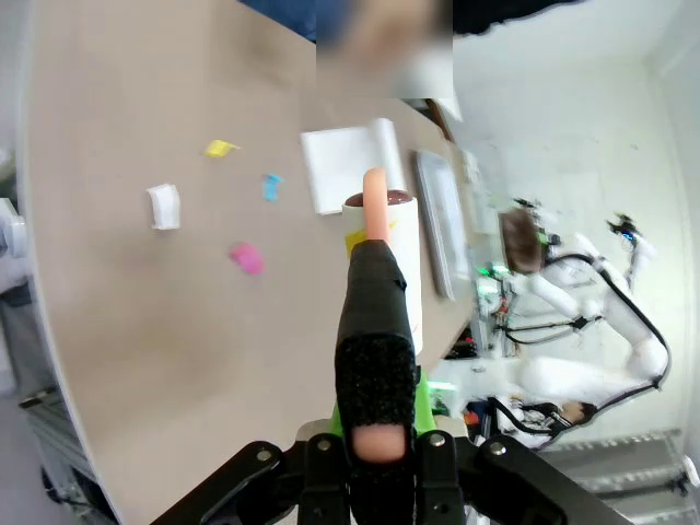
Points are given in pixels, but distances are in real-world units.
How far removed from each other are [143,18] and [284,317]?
0.320 metres

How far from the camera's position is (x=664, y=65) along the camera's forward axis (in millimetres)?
2437

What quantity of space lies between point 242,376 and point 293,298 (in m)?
0.112

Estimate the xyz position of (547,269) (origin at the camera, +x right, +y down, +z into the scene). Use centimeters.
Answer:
(59.8, 0.4, 110.8)

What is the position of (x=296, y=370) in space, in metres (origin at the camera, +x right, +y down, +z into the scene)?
(-0.056, 0.106, 0.403)

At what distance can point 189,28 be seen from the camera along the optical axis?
0.313 m

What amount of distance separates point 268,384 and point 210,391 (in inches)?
2.89

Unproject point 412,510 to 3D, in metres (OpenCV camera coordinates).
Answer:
(0.017, 0.066, 0.094)

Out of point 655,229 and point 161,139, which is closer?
point 161,139

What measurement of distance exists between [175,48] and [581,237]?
117.5cm

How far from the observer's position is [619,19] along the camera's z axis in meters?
2.269

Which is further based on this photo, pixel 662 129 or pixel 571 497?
pixel 662 129

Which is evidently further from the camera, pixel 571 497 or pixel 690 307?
pixel 690 307

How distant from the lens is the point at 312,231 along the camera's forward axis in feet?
1.529

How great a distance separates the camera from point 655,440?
3.051 metres

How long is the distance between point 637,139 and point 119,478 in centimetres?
414.6

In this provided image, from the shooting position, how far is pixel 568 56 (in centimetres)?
292.0

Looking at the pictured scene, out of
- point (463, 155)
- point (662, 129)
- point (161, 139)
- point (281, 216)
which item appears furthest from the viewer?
point (662, 129)

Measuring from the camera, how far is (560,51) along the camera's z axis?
9.441 feet

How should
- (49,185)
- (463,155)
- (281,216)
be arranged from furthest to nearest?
1. (463,155)
2. (281,216)
3. (49,185)

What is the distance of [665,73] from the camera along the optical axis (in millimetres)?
2474

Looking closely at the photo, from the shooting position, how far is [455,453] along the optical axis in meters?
0.092

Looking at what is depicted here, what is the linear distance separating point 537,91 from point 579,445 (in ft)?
12.196
